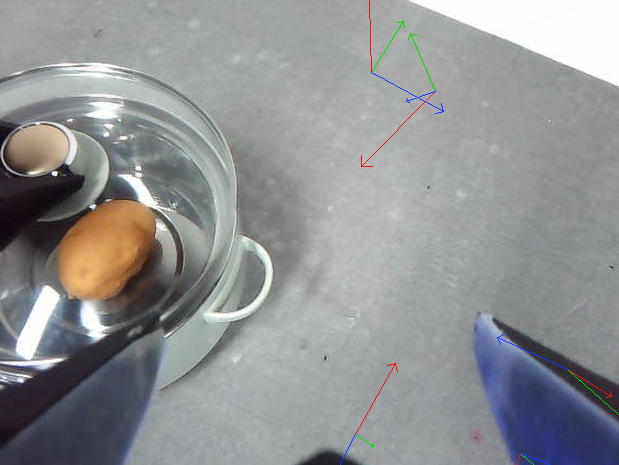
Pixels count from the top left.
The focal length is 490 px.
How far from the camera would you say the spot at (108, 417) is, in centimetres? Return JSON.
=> {"answer_cm": 10.1}
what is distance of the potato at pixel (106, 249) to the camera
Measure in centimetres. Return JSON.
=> {"answer_cm": 40.5}
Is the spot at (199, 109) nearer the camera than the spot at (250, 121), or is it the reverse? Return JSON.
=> {"answer": "spot at (199, 109)"}
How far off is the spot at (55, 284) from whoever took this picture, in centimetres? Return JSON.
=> {"answer_cm": 44.8}
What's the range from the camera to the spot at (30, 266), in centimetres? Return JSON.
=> {"answer_cm": 45.3}
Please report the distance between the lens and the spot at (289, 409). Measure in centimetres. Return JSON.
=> {"answer_cm": 46.4}
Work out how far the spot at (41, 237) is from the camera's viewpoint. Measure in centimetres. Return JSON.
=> {"answer_cm": 45.2}
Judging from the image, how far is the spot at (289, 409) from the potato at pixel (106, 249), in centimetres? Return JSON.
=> {"answer_cm": 21.7}
